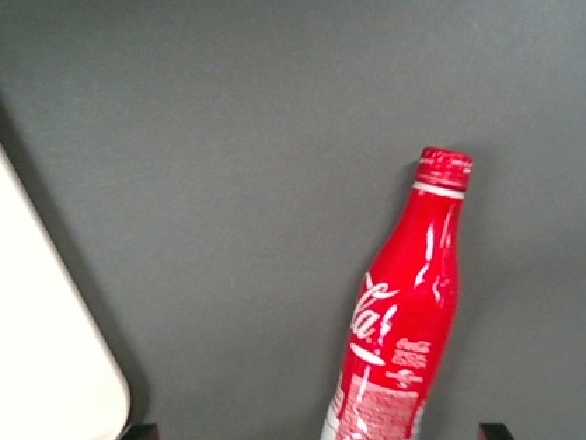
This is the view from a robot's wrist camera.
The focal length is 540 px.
- If I poke the bottle at (404, 310) on its left side, will it slide toward the centre of the photo?
A. no B. yes
- A.
- Two boxes are each made to snugly fit one item, the bottle at (404, 310) or the red cap at (442, 167). Which box is made for the bottle at (404, 310), the bigger box or the smaller box?
A. the smaller box B. the bigger box
- B.
- Which would take fewer copies to span the length of a table: the red cap at (442, 167) or the bottle at (404, 310)?
A. the bottle B. the red cap
- A.
- Suppose a fan blew on the red cap at (442, 167) from the side that faces away from the centre of the picture. Which way would it get pushed, right or left?
A. left B. right
- A.
